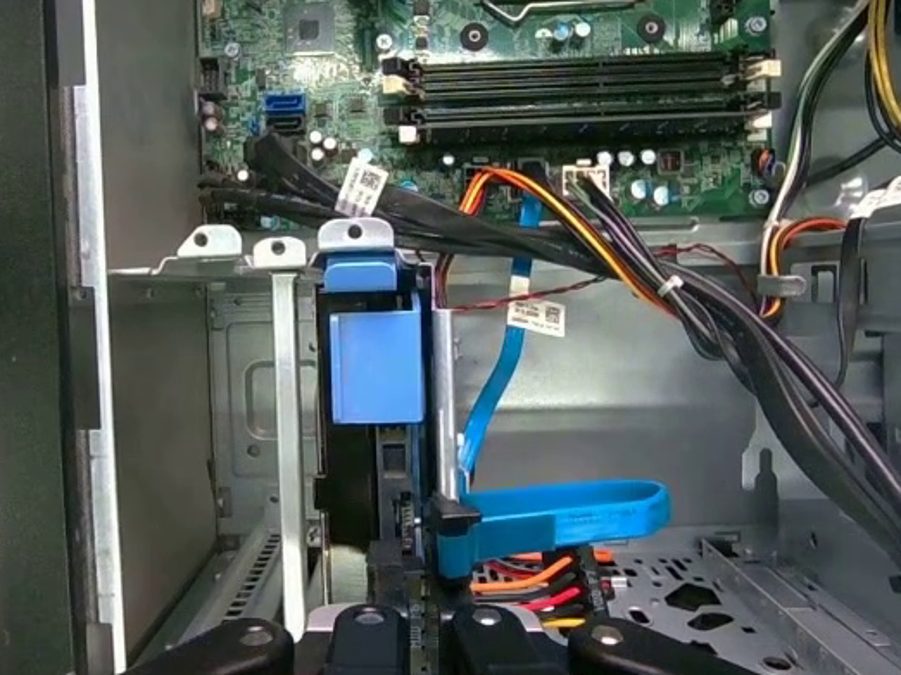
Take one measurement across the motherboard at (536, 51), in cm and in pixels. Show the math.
Physical size ≈ 24.2 cm
Opposite edges: (199, 51), (770, 51)
Size in pixels = 770 − 199 = 571 px
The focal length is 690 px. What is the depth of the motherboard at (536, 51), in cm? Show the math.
Depth = focal length × physical size ÷ size in pixels = 690 × 24.2 ÷ 571 = 29.2 cm
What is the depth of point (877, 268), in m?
0.227
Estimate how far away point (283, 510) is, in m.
0.166
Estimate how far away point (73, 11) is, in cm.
15.0
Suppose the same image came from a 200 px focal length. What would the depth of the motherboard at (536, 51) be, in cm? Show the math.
Depth = focal length × physical size ÷ size in pixels = 200 × 24.2 ÷ 571 = 8.5 cm
